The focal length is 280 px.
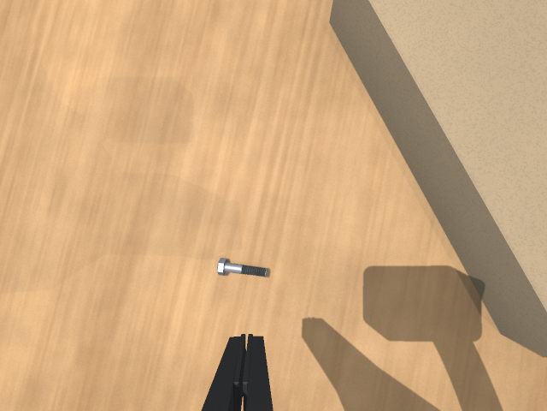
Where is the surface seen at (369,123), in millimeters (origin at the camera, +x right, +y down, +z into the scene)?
(62, -52, 181)

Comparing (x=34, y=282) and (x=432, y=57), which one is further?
(x=34, y=282)

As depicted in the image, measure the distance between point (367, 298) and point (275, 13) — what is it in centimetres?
19.6

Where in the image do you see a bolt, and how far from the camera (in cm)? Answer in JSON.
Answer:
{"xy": [239, 269], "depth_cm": 17.2}

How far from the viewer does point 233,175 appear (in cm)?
18.5

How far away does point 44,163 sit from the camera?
0.194 metres

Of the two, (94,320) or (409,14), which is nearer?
(409,14)

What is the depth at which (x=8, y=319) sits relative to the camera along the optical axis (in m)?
0.187

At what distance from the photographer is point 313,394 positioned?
0.560ft

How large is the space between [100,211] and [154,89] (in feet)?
0.296

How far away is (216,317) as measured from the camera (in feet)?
0.584

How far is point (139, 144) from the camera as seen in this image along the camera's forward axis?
190 mm

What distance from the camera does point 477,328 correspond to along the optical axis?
16.8 cm

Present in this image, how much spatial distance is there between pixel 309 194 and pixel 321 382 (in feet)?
0.375

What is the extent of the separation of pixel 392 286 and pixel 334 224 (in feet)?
0.167

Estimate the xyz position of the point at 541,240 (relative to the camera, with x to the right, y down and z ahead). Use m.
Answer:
(0.117, 0.015, 0.123)

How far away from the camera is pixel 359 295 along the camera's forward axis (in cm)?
17.4
